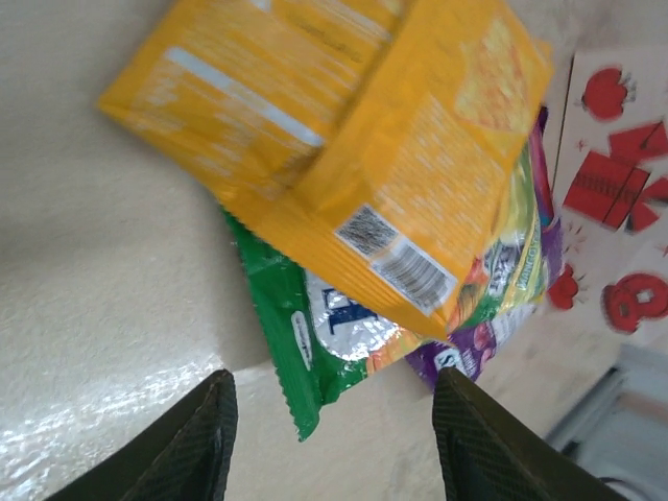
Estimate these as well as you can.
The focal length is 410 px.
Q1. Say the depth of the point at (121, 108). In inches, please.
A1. about 4 in

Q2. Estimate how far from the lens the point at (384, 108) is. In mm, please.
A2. about 125 mm

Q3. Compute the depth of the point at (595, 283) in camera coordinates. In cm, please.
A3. about 31 cm

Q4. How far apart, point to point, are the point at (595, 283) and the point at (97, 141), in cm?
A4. about 34 cm

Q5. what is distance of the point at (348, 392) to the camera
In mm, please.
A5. about 207 mm

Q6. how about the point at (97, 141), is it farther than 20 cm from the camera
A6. no

